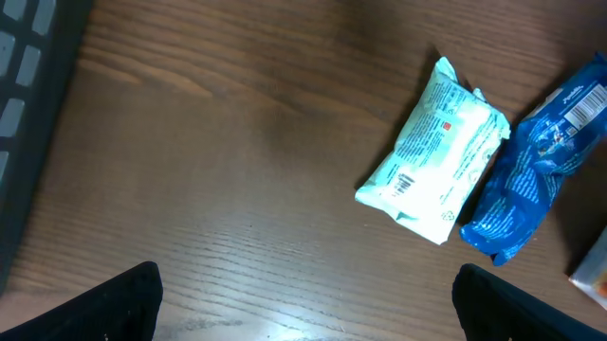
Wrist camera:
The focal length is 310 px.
**Where along the depth axis is the basket wall at (23,85), counting from the camera? (in m) Just the number.**
0.203

**Distance of the blue packet at (536,162) from the lens? (in m) Just the number.**
0.244

**What's the depth of pixel (18,306) in this frame? (in m) Just the number.**
0.252

**Check whether the distance from the camera to the mint-green wipes pack at (436,151) exceeds 0.15 m.**
yep

**How far is the blue packet at (536,162) to the mint-green wipes pack at (436,151)? (in m) Just the number.**
0.086

**Given pixel (16,173) and pixel (512,41), return the one farther from the camera.**
pixel (512,41)

**Report the depth value at pixel (422,87). (in m) Just the number.**
0.268

**How far into the scene is pixel (383,221), counting from the camera? (in m) Just the number.**
0.265

